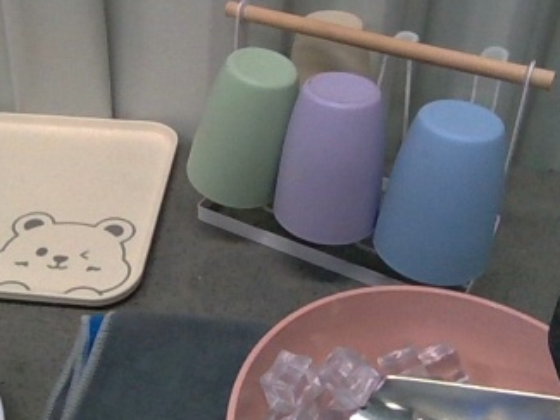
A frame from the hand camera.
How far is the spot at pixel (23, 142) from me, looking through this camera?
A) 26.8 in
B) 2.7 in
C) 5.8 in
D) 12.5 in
A)
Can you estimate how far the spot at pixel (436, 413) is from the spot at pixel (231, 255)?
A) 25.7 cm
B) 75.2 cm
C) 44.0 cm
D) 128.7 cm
A)
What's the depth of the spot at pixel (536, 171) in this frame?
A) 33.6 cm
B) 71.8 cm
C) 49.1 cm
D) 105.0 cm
B)
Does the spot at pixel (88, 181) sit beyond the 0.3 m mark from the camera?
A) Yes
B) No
A)
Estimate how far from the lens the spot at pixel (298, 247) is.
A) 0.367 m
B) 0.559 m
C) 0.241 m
B)
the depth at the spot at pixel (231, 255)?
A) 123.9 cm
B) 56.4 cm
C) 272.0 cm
B)
